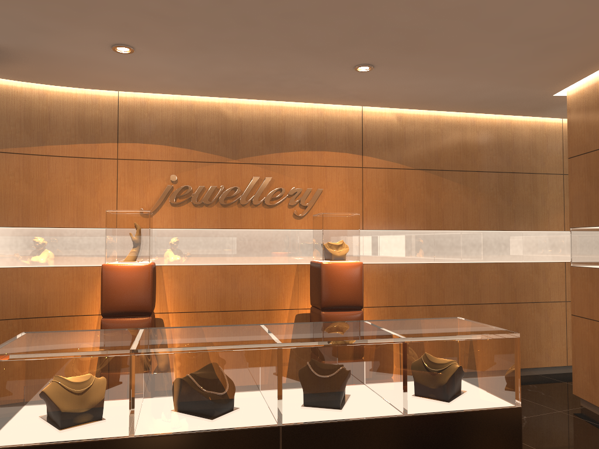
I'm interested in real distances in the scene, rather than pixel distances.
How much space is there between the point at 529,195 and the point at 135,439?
592 centimetres

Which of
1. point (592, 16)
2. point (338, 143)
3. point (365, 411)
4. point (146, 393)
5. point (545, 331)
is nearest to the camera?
point (146, 393)

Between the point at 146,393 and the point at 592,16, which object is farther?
the point at 592,16

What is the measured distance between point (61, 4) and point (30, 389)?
2626 millimetres

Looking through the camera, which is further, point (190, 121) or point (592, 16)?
point (190, 121)

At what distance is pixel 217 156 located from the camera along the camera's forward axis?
583 centimetres

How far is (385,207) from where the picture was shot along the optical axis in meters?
6.25

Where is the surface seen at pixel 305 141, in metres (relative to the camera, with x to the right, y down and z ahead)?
(0.07, -0.97, 6.06)

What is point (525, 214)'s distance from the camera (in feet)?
21.9

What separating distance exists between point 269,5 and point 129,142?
8.92 feet

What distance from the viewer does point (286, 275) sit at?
595cm

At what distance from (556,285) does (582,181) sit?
1.95 metres

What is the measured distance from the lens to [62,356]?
2182 mm

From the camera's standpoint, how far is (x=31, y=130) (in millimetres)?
5316

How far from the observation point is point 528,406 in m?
5.39

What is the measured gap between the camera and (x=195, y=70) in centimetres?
486

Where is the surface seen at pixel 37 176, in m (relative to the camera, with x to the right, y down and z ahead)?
(-2.69, -0.50, 5.32)

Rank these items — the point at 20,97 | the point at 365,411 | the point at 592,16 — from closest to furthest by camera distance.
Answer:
1. the point at 365,411
2. the point at 592,16
3. the point at 20,97

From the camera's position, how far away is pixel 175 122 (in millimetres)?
5744

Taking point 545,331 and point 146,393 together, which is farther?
point 545,331

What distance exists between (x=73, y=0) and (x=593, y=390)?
5645 millimetres

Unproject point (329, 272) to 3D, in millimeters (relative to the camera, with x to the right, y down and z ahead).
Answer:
(297, 486, 5219)

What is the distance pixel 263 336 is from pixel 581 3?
10.1 ft
